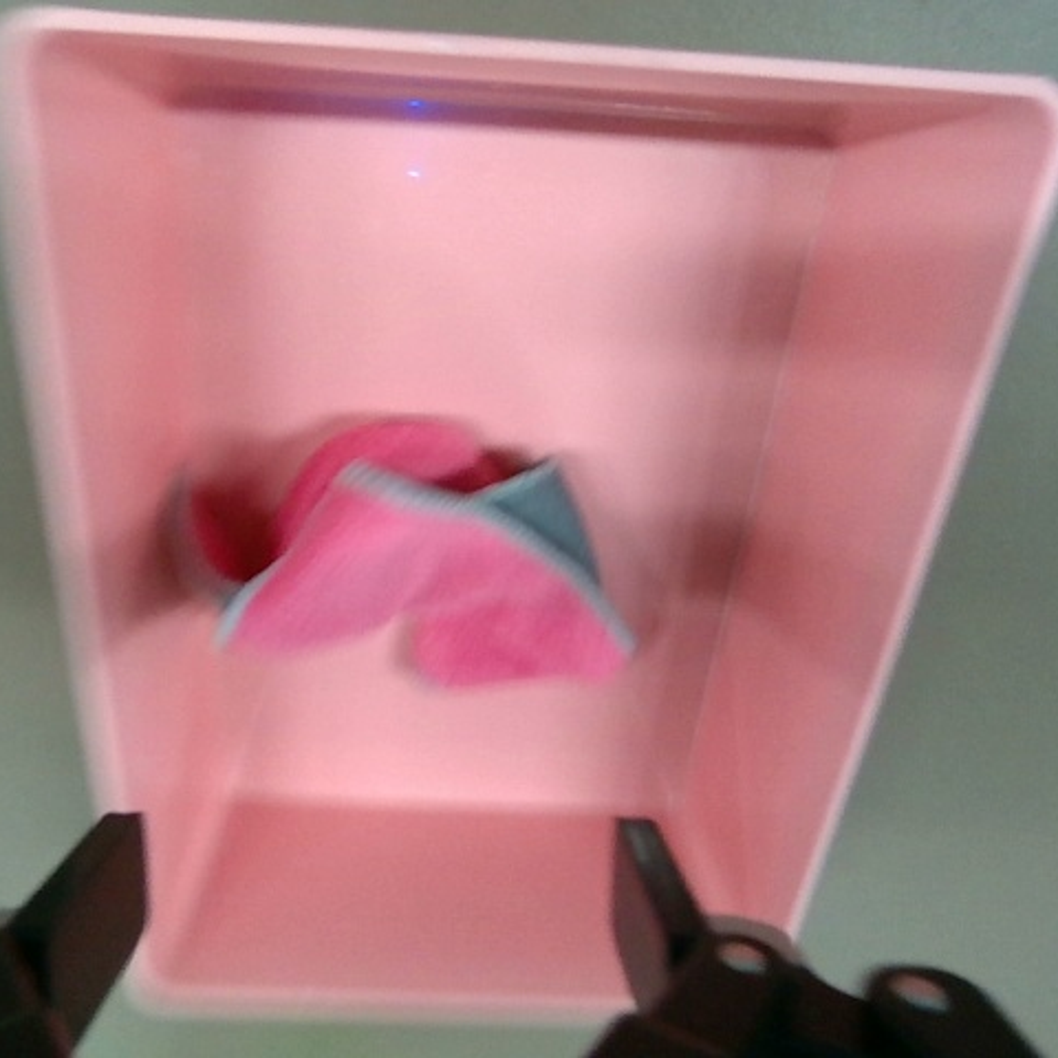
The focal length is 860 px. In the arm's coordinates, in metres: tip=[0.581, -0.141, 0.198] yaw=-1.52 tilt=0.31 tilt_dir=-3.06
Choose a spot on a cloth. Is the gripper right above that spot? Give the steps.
Cloth: at (417, 574)
Where the gripper would land: (404, 527)
Gap right in the picture ≈ 0.005 m
Gap up in the picture ≈ -0.019 m
Picture right, in the arm's axes = (cos(yaw), sin(yaw)) = (cos(-1.52), sin(-1.52)) = (0.051, -0.999)
Picture up, in the arm's axes = (-sin(yaw), cos(yaw)) = (0.999, 0.051)
Move = gap right · picture right + gap up · picture up = 0.005 · (0.051, -0.999) + (-0.019) · (0.999, 0.051) = (-0.019, -0.006) m
New position = tip + move = (0.581, -0.141) + (-0.019, -0.006) = (0.562, -0.147) m
Distance to move = √((-0.019)² + (-0.006)²) = 0.01992 m
Lined up (within 0.02 m)? 0.01992 < 0.02, so yes
